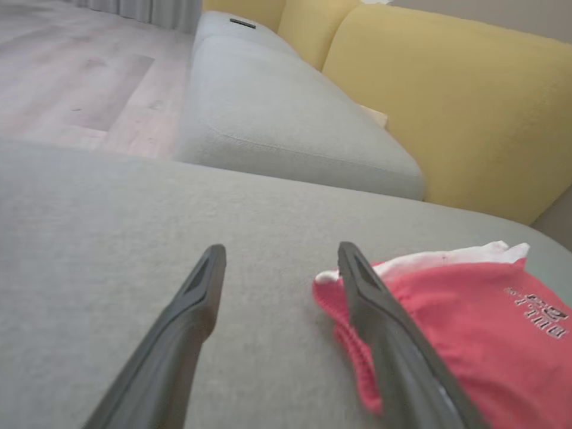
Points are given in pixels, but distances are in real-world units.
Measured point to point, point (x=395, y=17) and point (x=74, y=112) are 126 centimetres apart.
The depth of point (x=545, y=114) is 57 centimetres.
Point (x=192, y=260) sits 21 centimetres from the camera.
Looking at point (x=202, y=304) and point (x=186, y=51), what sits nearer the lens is point (x=202, y=304).
